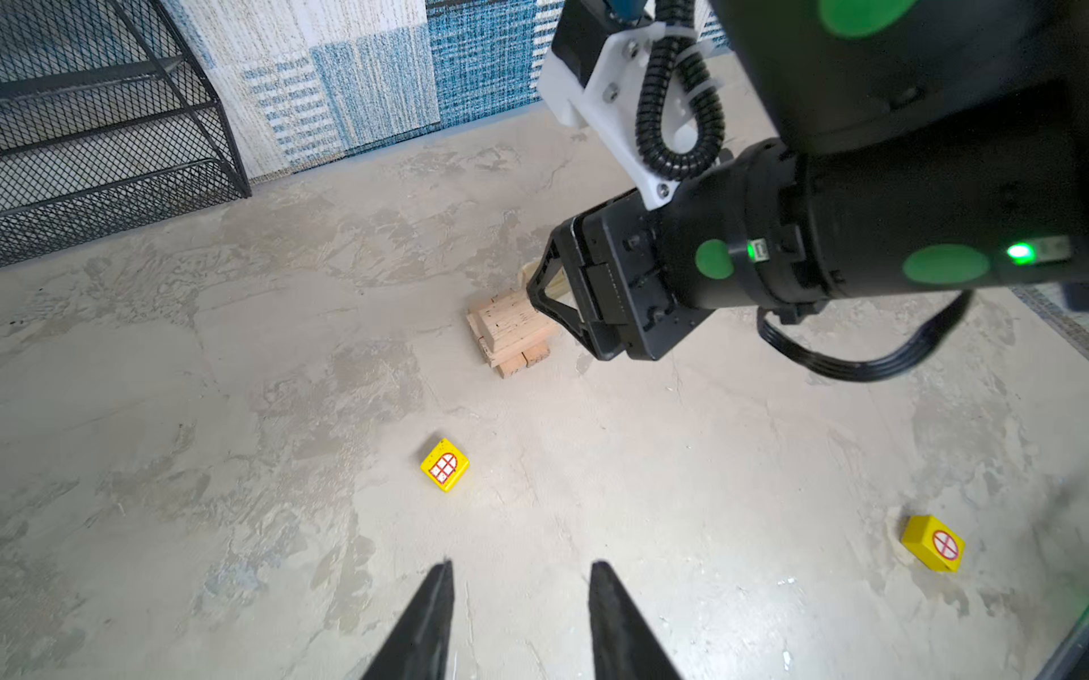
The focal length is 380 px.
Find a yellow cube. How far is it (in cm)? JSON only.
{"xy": [932, 542], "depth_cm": 31.6}
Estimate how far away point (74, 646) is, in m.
0.259
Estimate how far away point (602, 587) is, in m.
0.084
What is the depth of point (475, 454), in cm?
33.3
